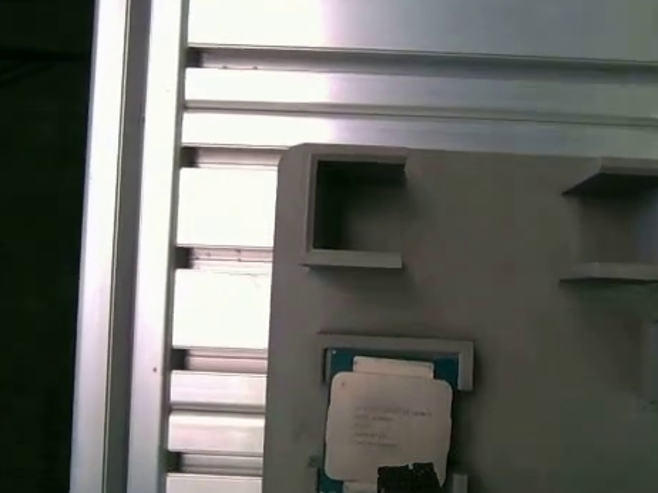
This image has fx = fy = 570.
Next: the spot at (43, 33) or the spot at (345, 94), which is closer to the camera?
the spot at (345, 94)
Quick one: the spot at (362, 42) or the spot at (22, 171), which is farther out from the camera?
the spot at (22, 171)
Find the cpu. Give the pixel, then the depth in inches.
(386, 423), 8 inches
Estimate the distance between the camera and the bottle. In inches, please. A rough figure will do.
not visible
